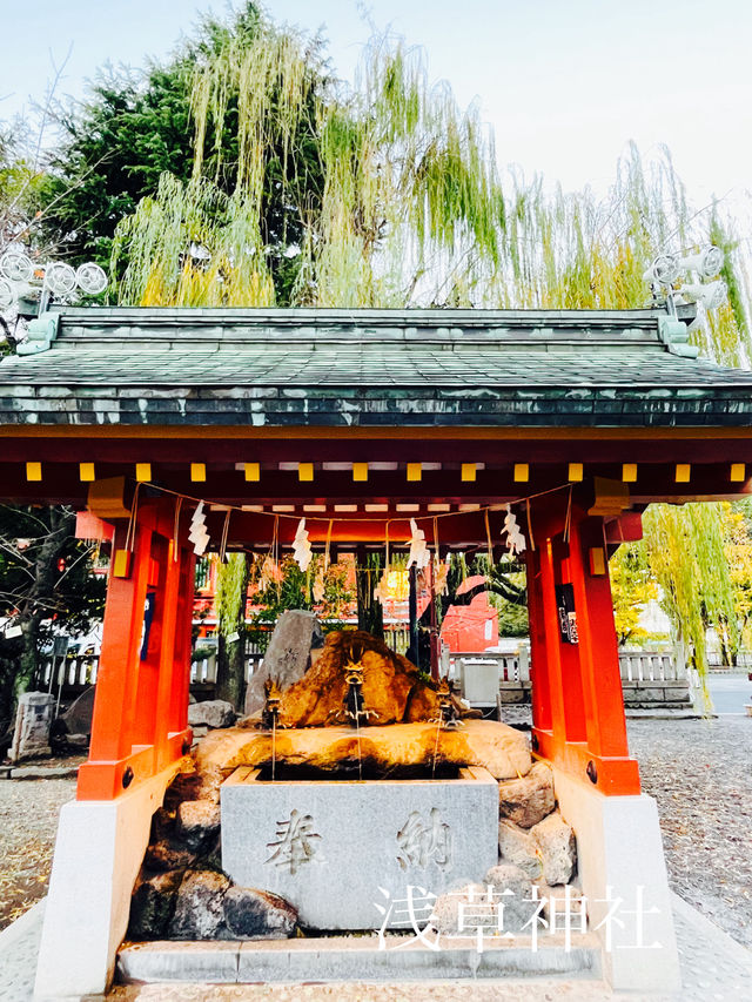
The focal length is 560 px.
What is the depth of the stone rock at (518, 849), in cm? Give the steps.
Endpoints: (500, 819), (539, 878)
Actual size ≈ 46.3 cm
Size in the image = √((539 − 500)² + (878 − 819)²) = 71 px
Distance from the camera = focal length × actual size ÷ size in the image = 560 × 46.3 ÷ 71 = 365.2 cm
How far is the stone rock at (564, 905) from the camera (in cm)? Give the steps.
Endpoints: (565, 885), (565, 930)
Actual size ≈ 28.0 cm
Size in the image = 930 − 885 = 45 px
Distance from the camera = focal length × actual size ÷ size in the image = 560 × 28.0 ÷ 45 = 348.4 cm
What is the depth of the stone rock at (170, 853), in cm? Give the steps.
Endpoints: (144, 855), (196, 856)
Actual size ≈ 33.7 cm
Size in the image = √((196 − 144)² + (856 − 855)²) = 52 px
Distance from the camera = focal length × actual size ÷ size in the image = 560 × 33.7 ÷ 52 = 362.9 cm
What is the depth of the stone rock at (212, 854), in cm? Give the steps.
Endpoints: (218, 832), (221, 871)
Actual size ≈ 25.8 cm
Size in the image = √((221 − 218)² + (871 − 832)²) = 39 px
Distance from the camera = focal length × actual size ÷ size in the image = 560 × 25.8 ÷ 39 = 370.5 cm
